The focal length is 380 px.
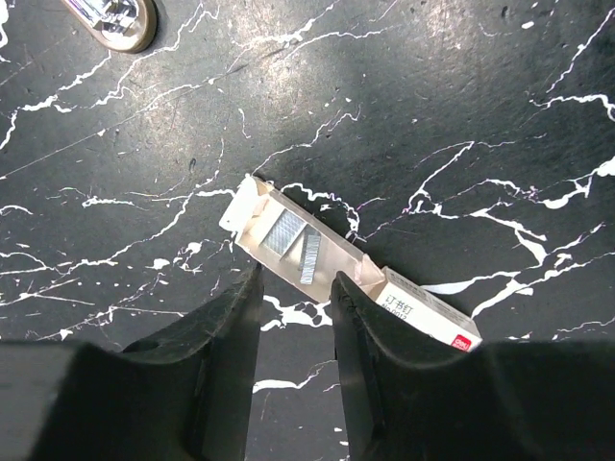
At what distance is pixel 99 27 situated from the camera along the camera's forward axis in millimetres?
147

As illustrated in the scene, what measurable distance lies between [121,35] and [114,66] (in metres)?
0.018

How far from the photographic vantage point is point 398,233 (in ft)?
0.581

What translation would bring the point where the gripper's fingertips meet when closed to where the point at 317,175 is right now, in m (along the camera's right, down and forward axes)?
(0.010, -0.045, 0.022)

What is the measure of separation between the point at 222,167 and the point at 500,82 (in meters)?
0.123

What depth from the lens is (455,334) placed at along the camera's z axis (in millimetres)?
171

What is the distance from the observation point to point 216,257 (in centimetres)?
19.2

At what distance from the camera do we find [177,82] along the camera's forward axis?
0.163m

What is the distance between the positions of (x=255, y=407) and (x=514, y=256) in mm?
166

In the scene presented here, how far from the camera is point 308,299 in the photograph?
0.641 ft

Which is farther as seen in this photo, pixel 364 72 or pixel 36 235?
pixel 36 235

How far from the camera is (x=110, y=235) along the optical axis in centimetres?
19.4

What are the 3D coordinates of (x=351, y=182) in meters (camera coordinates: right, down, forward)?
(0.023, -0.023, 0.171)

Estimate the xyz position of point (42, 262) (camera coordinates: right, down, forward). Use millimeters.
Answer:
(-141, 16, 205)

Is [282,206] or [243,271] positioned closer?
[282,206]

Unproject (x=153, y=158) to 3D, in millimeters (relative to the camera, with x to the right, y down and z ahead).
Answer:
(-69, -35, 177)

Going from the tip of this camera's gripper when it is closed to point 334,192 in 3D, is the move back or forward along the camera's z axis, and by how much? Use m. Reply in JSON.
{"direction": "forward", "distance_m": 0.024}

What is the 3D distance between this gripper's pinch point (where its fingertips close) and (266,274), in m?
0.046

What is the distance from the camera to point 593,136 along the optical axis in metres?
0.154

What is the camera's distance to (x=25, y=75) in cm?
16.9

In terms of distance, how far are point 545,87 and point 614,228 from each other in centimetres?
7.2

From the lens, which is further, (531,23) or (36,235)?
(36,235)

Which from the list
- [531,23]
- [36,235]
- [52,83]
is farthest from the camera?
[36,235]

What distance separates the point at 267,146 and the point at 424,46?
0.076 metres

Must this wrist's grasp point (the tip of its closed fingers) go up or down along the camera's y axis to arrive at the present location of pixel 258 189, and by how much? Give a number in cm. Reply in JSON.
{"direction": "up", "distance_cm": 3.8}

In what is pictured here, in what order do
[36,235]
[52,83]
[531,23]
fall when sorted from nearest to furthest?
[531,23], [52,83], [36,235]

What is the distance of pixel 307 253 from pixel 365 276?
0.095 ft
